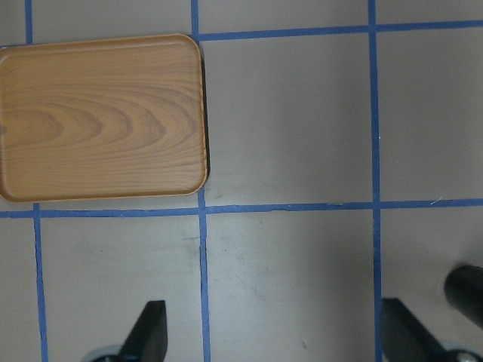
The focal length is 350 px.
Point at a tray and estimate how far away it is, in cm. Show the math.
Position in the image: (103, 116)
Opposite edges: (97, 41), (104, 197)
Span in the image = sqrt((104 - 97)^2 + (197 - 41)^2) = 156 px
True span: about 21.9 cm
Depth = focal length * true span / span in the image = 350 * 21.9 / 156 = 49.1 cm
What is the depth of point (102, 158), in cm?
49.5
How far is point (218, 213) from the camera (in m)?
0.491
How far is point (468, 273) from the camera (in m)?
0.453
